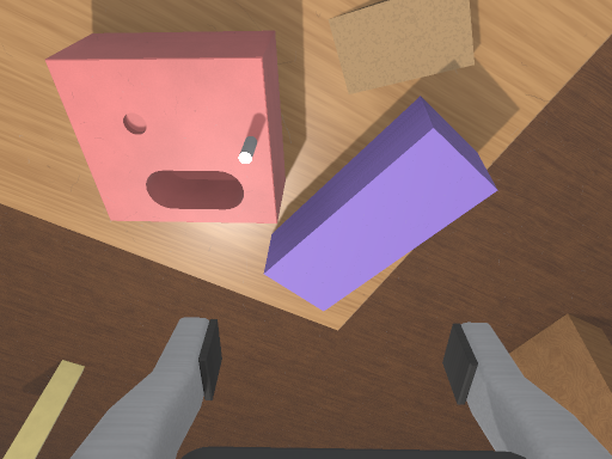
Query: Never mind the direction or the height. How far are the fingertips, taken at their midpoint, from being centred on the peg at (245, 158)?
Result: Approx. 2 inches
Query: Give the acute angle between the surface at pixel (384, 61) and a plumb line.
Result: Approx. 81 deg
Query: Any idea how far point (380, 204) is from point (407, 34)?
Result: Approx. 4 inches
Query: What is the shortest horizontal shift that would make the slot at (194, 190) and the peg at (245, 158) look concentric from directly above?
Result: Approx. 2 inches
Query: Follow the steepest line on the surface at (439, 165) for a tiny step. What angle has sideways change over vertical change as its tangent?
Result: Approx. 90 deg
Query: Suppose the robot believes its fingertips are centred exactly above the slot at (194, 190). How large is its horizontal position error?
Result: Approx. 4 inches
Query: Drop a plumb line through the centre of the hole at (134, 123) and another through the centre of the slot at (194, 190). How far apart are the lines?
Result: Approx. 2 inches
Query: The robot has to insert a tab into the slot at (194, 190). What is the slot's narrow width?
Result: Approx. 1 inch
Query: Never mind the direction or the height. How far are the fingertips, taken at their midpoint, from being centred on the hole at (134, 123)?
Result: Approx. 4 inches
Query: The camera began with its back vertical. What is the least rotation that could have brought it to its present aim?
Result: Approx. 51 deg
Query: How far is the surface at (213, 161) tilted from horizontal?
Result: Approx. 0 deg
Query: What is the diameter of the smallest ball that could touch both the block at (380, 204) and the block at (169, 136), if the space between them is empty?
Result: Approx. 1 inch
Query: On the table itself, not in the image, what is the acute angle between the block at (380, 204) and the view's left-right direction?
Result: Approx. 50 deg
